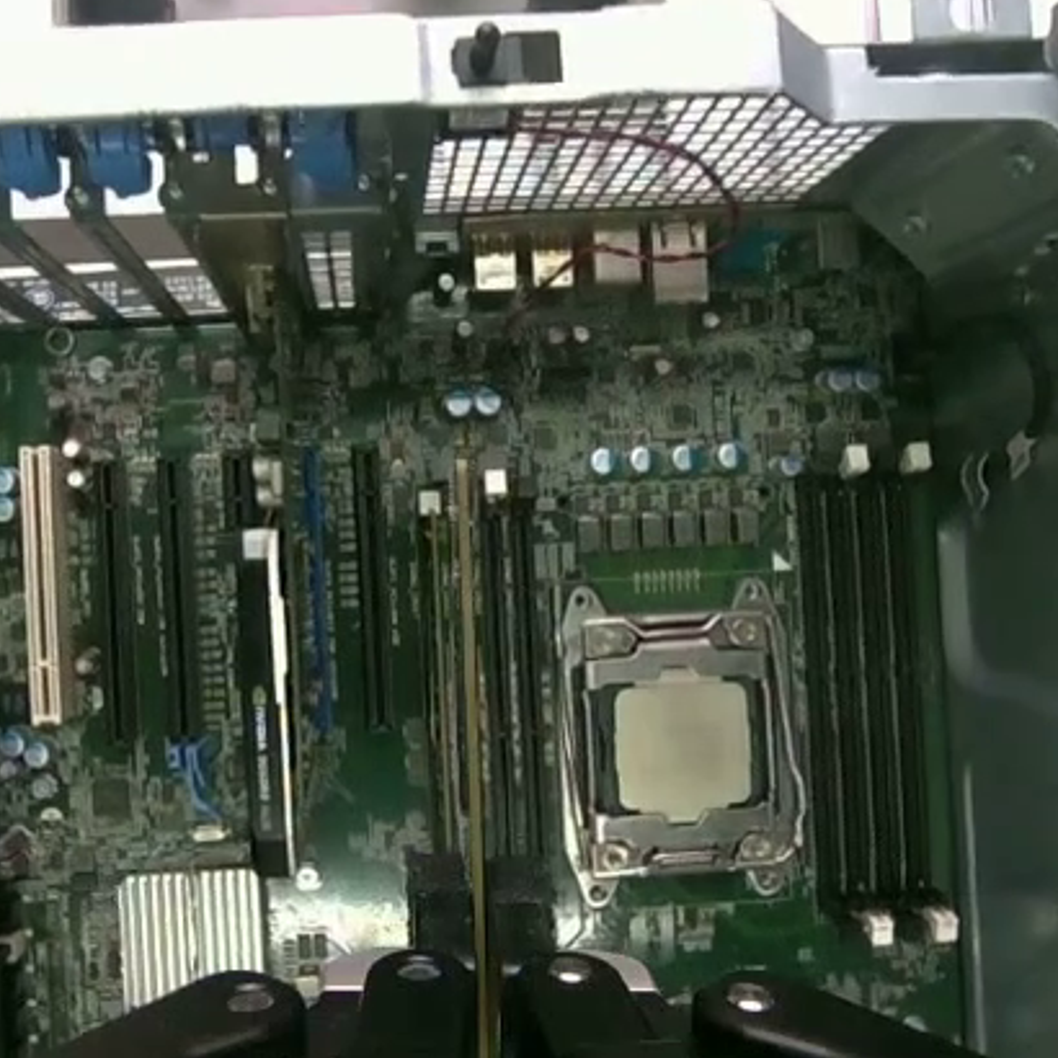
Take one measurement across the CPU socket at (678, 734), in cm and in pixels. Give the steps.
Actual size ≈ 8.3 cm
Edge pixels: (670, 616), (689, 873)
Size in the image = √((689 − 670)² + (873 − 616)²) = 258 px
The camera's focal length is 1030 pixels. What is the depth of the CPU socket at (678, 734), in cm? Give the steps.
Distance = focal length × actual size ÷ size in the image = 1030 × 8.3 ÷ 258 = 33.1 cm
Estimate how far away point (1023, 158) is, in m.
0.22
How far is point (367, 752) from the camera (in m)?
0.33
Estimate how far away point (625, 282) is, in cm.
30.7
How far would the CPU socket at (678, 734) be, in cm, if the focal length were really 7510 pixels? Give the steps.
Distance = focal length × actual size ÷ size in the image = 7510 × 8.3 ÷ 258 = 241.6 cm
